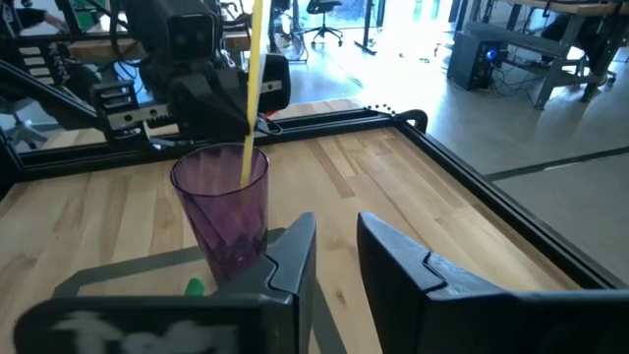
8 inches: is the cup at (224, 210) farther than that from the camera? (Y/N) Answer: Y
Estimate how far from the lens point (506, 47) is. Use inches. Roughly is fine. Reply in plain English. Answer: The distance between the lens and point (506, 47) is 122 inches.
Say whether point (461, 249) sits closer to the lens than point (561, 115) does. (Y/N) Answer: Y
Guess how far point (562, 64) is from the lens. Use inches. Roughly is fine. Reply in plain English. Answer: Along the camera's viewing axis, point (562, 64) is 102 inches out.
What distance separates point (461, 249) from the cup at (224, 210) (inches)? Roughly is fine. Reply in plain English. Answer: Straight-line distance, point (461, 249) to the cup at (224, 210): 12 inches.
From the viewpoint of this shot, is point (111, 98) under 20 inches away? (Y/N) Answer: Y
